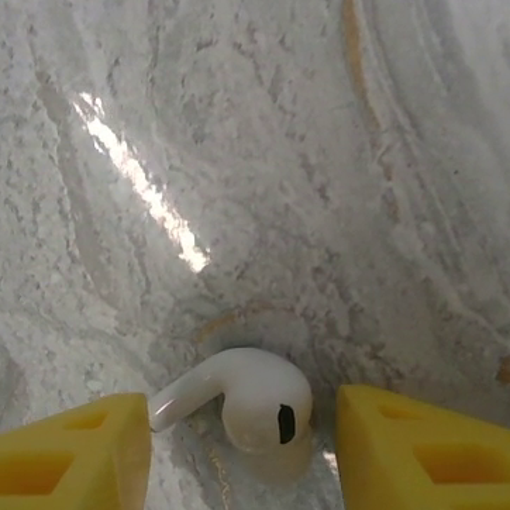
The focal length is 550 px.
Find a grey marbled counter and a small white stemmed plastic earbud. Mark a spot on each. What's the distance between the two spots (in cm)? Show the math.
Grey marbled counter: pixel (207, 79), depth ≈ 9.4 cm
Small white stemmed plastic earbud: pixel (255, 400), depth ≈ 8.7 cm
Gap across the image ≈ 5.3 cm
Depth gap = 9.4 - 8.7 = 0.7 cm
Distance = √(gap across the image² + depth gap²) = √(5.3² + 0.7²) = 5.3 cm
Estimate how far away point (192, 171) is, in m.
0.10
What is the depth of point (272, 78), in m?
0.09
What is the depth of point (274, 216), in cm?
9.4
